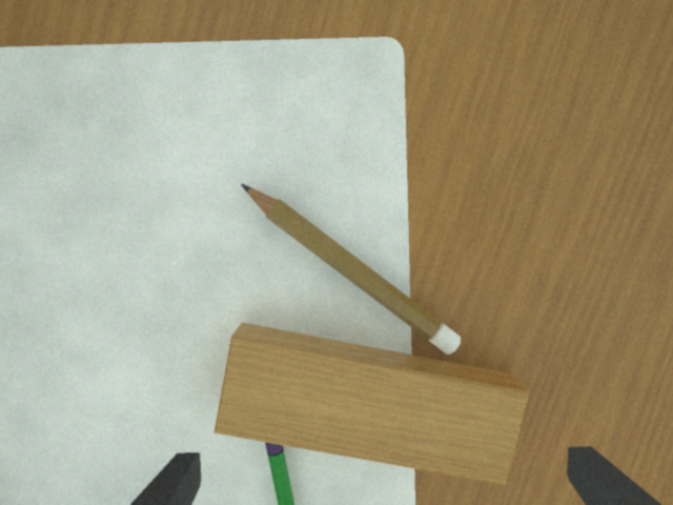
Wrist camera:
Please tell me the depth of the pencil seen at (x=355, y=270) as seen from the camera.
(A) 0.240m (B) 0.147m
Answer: A
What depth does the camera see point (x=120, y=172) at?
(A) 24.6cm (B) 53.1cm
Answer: A
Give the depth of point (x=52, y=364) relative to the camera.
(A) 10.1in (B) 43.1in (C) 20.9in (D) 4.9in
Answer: A
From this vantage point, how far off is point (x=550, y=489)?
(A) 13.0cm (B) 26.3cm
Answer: B
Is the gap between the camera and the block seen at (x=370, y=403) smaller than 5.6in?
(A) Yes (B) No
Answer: B
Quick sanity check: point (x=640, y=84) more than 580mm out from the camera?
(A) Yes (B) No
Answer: B
